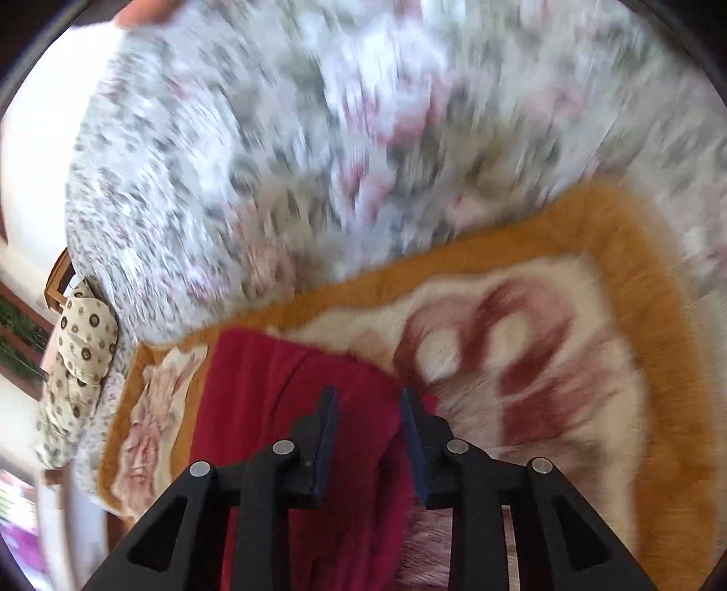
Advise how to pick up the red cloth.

Pinch a raised fold and lift gently.

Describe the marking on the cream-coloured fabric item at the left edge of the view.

It is cream with dark spots scattered over it.

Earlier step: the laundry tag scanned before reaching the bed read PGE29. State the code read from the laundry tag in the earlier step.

PGE29

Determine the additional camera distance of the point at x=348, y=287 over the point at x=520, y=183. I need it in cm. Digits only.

12

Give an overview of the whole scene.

A wide-angle view looks down on what appears to be a bed, with a pale floral cover and a thick blanket edged in golden brown on top. A plain red cloth lies bunched on the blanket, between two black gripper fingers. Part of the room is visible along the left side, including a spotted cream fabric item.

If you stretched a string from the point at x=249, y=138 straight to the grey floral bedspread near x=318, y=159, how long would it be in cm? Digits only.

9

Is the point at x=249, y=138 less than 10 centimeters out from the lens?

no

